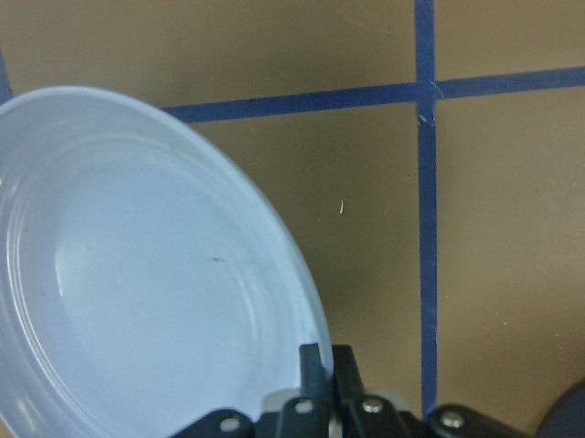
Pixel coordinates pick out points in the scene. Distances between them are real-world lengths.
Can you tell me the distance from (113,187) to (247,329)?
79mm

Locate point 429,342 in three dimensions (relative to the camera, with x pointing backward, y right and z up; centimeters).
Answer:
(-26.5, 8.4, -7.7)

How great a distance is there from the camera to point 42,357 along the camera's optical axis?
198mm

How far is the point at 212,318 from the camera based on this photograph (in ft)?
0.583

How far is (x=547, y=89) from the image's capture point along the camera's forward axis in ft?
0.733

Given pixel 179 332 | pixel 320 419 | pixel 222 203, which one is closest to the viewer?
pixel 320 419

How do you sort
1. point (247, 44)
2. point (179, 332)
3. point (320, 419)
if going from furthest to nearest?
point (247, 44) > point (179, 332) > point (320, 419)

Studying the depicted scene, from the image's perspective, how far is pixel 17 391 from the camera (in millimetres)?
193

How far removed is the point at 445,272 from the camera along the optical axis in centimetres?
25.3

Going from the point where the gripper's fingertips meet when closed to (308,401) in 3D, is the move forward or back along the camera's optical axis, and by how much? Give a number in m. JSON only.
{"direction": "back", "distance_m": 0.045}

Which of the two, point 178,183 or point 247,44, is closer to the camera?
point 178,183

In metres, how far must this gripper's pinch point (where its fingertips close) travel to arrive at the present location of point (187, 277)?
0.067

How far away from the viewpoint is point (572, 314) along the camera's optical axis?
25.4 cm

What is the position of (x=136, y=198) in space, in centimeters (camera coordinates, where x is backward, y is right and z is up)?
(-16.9, -6.3, 0.8)

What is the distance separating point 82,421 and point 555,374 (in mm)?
271

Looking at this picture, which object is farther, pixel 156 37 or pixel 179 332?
pixel 156 37

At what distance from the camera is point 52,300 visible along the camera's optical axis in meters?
0.195

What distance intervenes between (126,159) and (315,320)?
9.4 centimetres

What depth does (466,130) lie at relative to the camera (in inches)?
9.12

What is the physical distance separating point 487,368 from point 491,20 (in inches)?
8.00

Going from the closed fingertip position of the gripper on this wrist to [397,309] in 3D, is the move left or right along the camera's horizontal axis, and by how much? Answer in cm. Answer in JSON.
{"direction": "right", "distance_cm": 5.1}

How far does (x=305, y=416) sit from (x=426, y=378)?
18.9cm

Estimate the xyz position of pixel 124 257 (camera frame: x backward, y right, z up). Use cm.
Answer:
(-18.0, -7.2, -1.6)

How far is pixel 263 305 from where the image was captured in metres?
0.167

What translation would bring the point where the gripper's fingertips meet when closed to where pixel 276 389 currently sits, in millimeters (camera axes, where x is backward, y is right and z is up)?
(-9, -19, -10)

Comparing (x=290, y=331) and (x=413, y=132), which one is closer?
(x=290, y=331)
